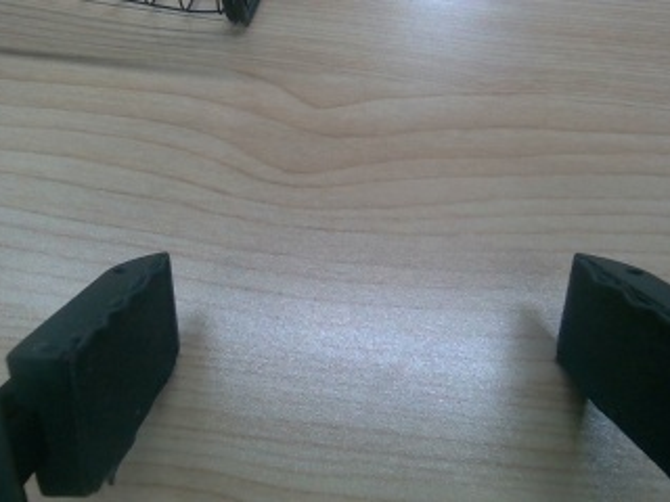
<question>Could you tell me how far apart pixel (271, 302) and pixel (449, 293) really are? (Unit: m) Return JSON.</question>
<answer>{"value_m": 0.043}</answer>
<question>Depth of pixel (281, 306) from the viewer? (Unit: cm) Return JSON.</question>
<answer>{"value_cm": 10.9}</answer>
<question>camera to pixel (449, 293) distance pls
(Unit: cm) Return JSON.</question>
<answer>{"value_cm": 11.1}</answer>
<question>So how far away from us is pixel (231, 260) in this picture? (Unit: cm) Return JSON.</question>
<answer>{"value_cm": 11.4}</answer>
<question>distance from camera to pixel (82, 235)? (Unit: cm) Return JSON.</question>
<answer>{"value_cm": 11.7}</answer>
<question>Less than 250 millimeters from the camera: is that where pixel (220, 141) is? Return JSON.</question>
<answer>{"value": true}</answer>
